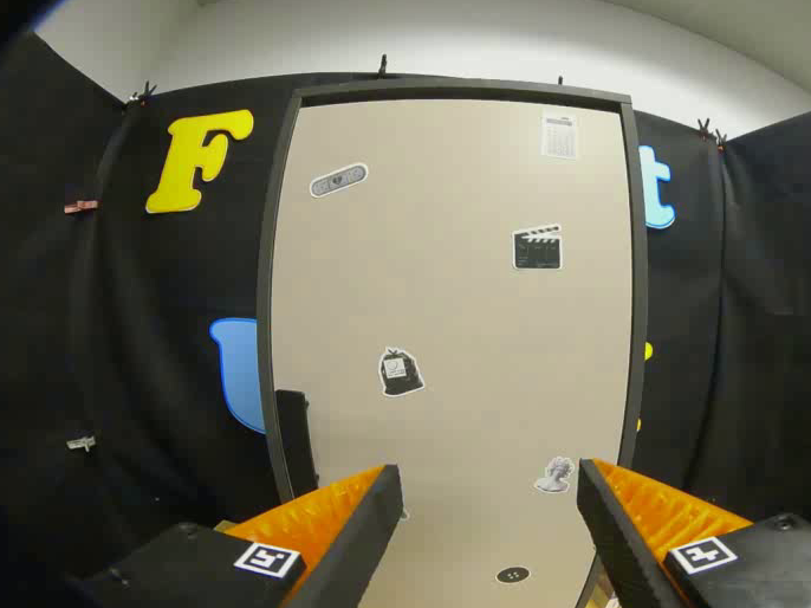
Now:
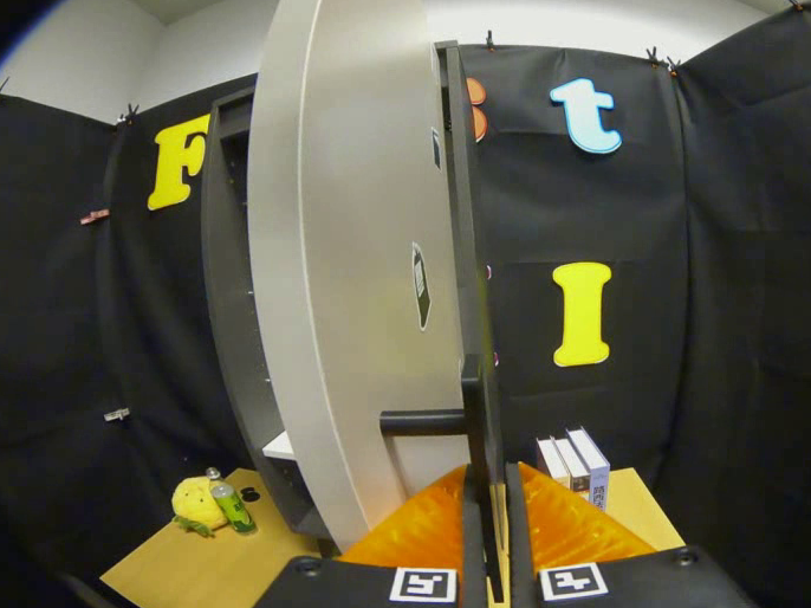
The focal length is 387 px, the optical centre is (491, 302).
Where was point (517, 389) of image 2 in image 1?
hidden
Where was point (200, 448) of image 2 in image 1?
[178, 492]
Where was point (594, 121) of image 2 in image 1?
[654, 193]
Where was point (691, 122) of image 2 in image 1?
[734, 202]
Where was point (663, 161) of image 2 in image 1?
[705, 240]
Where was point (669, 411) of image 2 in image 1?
[681, 478]
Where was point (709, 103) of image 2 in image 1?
[755, 185]
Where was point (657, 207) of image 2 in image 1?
[697, 285]
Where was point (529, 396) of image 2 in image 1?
hidden
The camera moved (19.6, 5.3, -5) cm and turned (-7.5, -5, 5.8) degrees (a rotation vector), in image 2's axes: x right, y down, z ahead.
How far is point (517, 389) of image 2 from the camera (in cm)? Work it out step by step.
Match in image 1: hidden, so can't triangulate
Depth by eye ≈ 98.2 cm
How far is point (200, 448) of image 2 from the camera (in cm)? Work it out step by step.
Match in image 1: (178, 492)
Lens distortion: too large to triangulate
Depth by eye ≈ 80.5 cm
